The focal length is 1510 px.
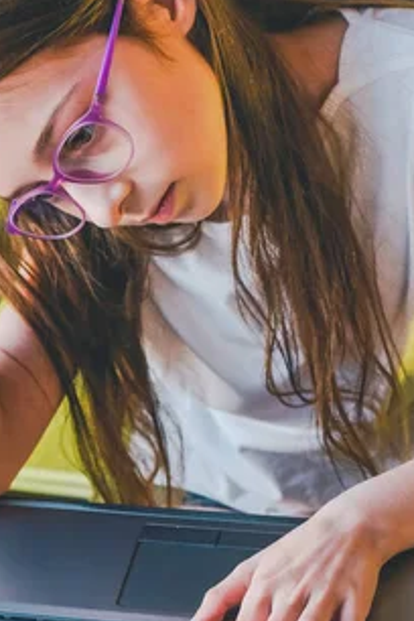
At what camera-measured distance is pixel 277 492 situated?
54.3 inches

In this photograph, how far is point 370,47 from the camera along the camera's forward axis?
1.22m

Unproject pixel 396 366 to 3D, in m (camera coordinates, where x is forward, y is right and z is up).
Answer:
(1.34, 0.17, -0.05)

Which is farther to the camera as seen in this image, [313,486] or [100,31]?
[313,486]

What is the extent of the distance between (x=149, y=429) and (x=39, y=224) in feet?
0.91

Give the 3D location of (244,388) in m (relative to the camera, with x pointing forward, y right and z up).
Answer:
(1.35, 0.03, -0.07)

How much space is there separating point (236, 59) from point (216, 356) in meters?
0.32

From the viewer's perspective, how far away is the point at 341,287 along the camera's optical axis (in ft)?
4.12

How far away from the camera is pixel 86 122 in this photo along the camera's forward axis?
100cm

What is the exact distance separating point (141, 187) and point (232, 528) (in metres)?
0.24

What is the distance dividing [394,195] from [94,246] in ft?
0.83

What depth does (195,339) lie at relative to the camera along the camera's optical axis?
53.1 inches

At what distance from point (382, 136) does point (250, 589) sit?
46 cm

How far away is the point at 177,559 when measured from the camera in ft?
3.18

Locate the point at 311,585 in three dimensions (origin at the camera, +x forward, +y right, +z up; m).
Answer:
(0.91, 0.06, -0.17)

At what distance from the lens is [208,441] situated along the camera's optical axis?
4.60 ft

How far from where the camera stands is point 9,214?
1.11 meters

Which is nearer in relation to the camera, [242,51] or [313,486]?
[242,51]

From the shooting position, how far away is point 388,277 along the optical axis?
1.29 metres

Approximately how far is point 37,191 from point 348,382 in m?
0.39

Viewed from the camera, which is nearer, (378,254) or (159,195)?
(159,195)
